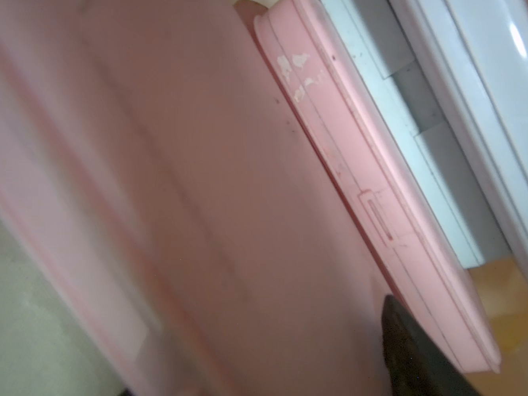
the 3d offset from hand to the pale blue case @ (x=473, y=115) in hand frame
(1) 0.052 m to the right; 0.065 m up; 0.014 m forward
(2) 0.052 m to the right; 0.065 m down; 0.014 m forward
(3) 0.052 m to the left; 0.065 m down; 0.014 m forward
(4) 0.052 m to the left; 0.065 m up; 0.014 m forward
(1)
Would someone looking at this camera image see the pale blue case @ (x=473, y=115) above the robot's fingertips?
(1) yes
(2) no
(1)
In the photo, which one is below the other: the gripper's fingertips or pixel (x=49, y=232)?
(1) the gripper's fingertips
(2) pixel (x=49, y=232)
(1)
